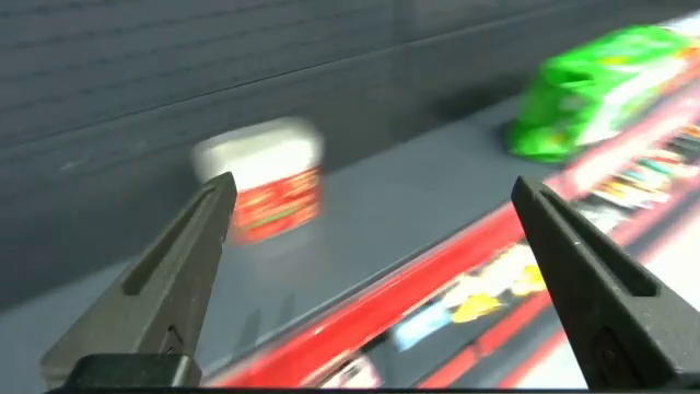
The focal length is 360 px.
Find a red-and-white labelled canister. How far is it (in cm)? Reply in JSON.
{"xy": [268, 152], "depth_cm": 30.7}
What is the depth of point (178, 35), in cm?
40.7
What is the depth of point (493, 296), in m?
0.739
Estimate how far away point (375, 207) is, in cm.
37.4
